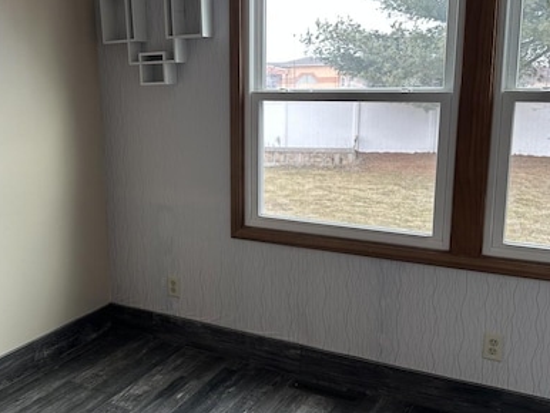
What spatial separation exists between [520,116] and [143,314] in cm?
217

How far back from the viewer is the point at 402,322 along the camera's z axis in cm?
292

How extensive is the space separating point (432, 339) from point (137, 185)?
1.67 m

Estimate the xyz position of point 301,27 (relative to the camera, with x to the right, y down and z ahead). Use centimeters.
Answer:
(12, -81, 293)

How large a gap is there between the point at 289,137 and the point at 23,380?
1737 millimetres

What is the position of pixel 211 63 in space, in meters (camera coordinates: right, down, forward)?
(-0.31, -0.70, 3.09)

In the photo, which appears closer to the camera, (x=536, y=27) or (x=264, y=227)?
(x=536, y=27)

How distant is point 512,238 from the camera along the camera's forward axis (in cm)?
269

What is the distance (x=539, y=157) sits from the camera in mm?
2598

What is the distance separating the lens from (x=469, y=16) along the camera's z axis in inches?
101

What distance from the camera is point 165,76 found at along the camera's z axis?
313cm

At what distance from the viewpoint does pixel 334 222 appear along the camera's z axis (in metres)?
3.02

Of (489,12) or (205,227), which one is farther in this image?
(205,227)

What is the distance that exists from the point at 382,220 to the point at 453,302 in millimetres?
457

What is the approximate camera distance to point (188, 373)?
313 cm

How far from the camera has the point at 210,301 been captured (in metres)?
3.36

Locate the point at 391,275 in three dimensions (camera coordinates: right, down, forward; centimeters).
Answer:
(51, 31, 291)

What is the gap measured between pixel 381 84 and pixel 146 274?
1632mm

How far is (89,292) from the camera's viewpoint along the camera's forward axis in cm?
346

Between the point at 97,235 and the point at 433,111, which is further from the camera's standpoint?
the point at 97,235

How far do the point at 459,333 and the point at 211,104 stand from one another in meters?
1.54
